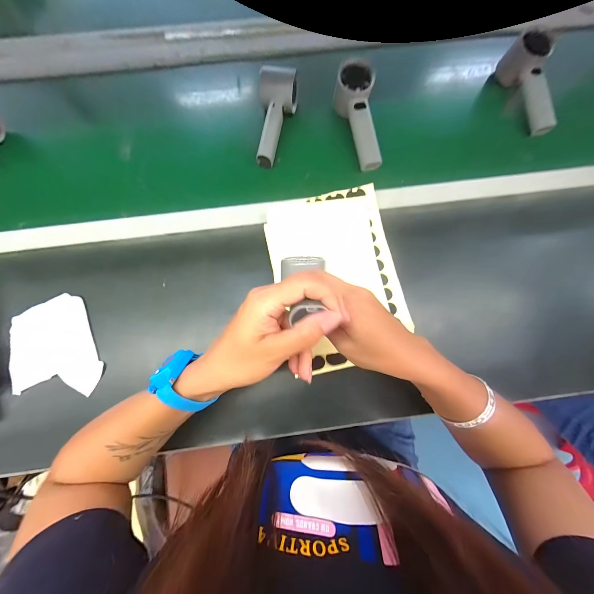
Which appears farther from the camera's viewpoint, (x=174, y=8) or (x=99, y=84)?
(x=174, y=8)

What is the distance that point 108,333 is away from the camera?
368 mm

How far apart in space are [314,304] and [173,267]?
0.276 m

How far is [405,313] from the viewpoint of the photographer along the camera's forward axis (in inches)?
14.45

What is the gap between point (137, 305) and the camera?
0.376 metres

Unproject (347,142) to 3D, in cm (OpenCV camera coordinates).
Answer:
(8.8, -26.7, 44.4)

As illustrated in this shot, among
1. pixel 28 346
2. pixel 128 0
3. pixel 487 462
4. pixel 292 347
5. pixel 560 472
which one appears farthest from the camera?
pixel 128 0

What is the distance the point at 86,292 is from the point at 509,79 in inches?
30.17

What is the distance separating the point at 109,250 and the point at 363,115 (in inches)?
17.10

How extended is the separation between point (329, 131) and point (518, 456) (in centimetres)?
50.6

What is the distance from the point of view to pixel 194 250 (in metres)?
0.385

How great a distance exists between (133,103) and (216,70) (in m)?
0.159

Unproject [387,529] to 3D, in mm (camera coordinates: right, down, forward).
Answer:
(71, 182, 201)

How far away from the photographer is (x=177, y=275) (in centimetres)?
38.4

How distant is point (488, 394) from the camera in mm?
260

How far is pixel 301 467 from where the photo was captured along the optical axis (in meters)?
0.251

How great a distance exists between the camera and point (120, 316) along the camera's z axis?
37.3cm

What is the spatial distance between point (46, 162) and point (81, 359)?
0.333 m

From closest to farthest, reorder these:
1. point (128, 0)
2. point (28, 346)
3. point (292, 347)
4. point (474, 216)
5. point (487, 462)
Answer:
point (292, 347) → point (487, 462) → point (28, 346) → point (474, 216) → point (128, 0)

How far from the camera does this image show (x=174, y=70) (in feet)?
1.501

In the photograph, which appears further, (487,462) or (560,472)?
(487,462)

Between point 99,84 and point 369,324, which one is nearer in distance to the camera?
point 369,324

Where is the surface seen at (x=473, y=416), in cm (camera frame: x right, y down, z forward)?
(17.2, 11.6, 25.0)
